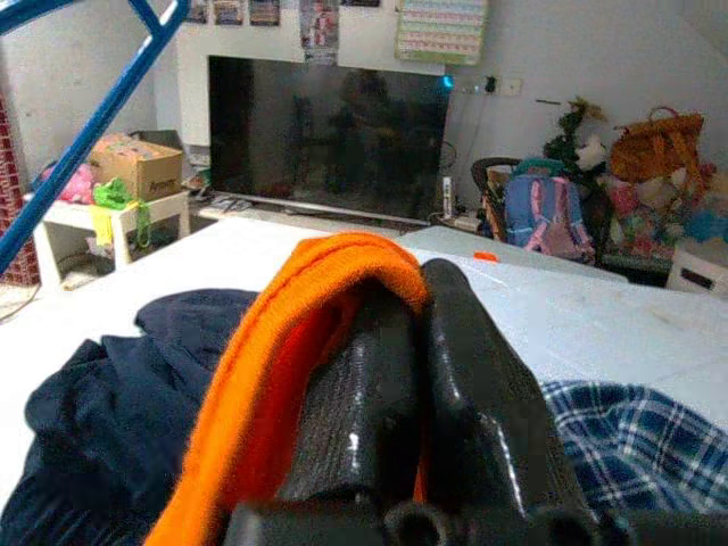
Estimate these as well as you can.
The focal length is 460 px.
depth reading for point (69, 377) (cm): 28.7
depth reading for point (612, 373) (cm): 46.3
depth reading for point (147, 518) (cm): 22.6
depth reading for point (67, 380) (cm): 28.3
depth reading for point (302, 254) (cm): 7.2
